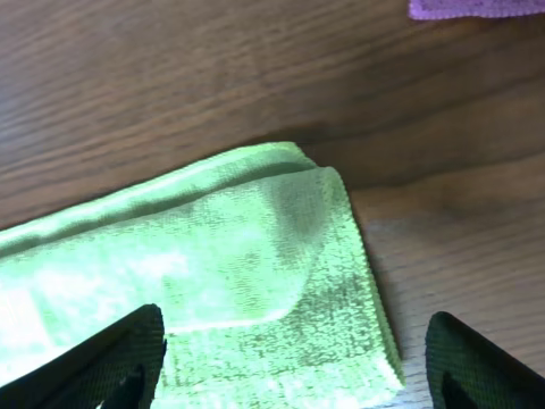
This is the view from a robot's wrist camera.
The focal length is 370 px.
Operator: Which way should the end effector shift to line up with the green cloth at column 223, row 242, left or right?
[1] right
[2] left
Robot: [2]
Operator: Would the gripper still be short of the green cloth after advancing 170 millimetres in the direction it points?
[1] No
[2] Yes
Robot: [1]
